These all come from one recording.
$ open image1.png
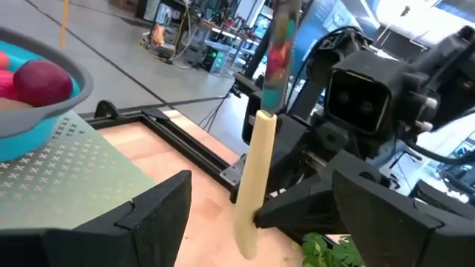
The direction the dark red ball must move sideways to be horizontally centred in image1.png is right.
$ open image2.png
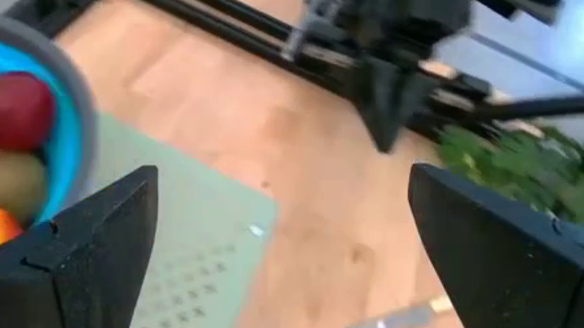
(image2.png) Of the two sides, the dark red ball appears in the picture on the left.
